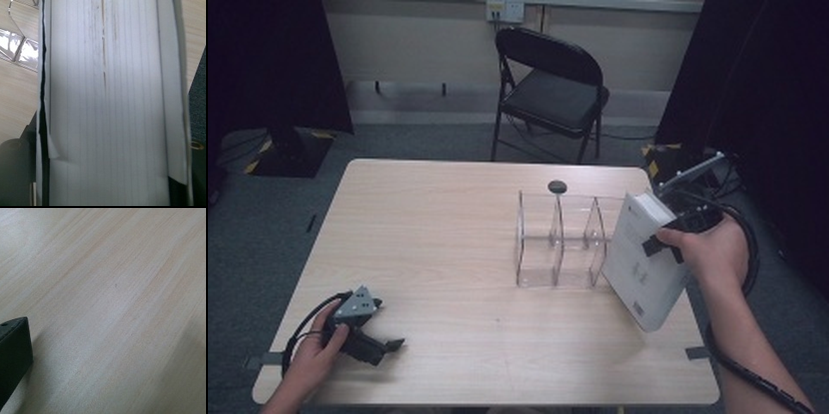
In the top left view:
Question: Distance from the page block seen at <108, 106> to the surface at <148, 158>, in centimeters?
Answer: 2.3 centimeters

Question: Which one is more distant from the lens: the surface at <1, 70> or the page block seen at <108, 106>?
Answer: the surface at <1, 70>

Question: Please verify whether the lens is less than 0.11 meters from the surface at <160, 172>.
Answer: yes

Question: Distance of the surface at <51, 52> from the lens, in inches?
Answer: 2.7 inches

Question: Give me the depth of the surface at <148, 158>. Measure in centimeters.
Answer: 6.9 centimeters

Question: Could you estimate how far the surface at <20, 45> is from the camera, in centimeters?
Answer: 29.3 centimeters

